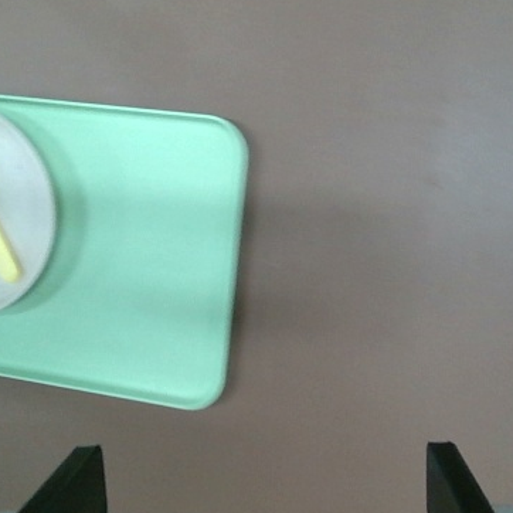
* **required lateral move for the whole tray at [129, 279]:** left
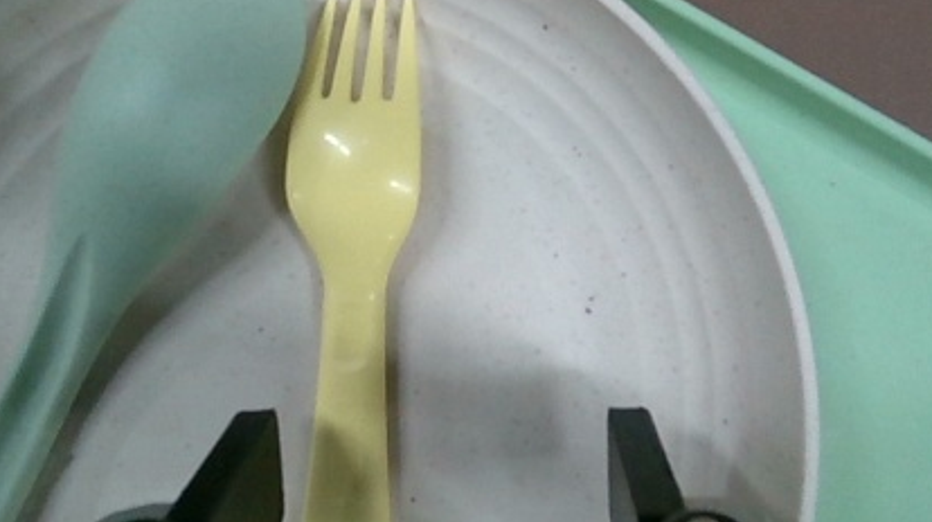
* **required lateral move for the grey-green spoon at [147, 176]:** left
